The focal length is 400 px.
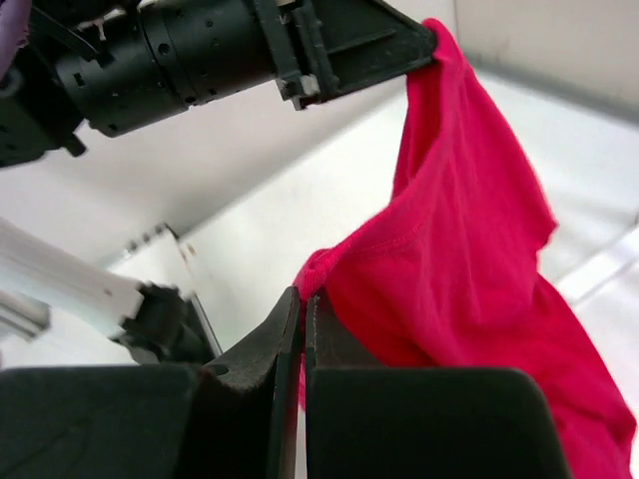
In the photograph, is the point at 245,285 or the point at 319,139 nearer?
the point at 245,285

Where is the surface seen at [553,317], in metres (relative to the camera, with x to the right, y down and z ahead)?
(0.237, 0.077, 0.400)

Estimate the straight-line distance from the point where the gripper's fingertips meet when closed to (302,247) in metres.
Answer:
0.507

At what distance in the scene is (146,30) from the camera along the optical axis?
0.193 metres

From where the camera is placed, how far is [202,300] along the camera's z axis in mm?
653

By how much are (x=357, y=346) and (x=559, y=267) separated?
1.638 feet

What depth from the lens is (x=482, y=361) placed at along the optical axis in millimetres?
339

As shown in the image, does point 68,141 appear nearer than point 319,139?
Yes

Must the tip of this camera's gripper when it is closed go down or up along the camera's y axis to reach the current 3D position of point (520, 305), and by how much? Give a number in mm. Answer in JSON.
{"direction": "down", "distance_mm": 37}

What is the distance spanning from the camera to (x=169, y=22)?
19.4 cm

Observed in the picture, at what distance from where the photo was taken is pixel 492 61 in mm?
800

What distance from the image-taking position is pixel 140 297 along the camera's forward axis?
1.557 ft

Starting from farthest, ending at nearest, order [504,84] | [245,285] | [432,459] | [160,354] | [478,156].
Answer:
1. [504,84]
2. [245,285]
3. [160,354]
4. [478,156]
5. [432,459]

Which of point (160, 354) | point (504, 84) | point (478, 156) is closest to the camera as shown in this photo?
point (478, 156)

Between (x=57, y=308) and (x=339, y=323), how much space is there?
830 mm

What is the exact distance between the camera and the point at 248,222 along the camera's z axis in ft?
2.425

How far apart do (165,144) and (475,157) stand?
59.0 cm

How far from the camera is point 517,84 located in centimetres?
73.3

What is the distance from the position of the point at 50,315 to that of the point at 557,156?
3.049 feet

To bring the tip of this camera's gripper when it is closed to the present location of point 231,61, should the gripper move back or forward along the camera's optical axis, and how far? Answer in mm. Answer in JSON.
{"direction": "forward", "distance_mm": 55}

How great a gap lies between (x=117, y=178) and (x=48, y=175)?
10.3cm

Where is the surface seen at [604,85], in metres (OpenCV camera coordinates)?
(0.459, -0.255, 0.632)

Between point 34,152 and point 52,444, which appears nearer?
point 52,444

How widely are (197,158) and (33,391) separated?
764 millimetres

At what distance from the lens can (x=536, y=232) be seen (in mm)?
308

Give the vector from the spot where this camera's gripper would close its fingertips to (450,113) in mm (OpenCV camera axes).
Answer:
(81, -95, 82)

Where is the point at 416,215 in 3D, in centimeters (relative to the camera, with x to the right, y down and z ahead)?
(4.6, -1.3, 19.0)
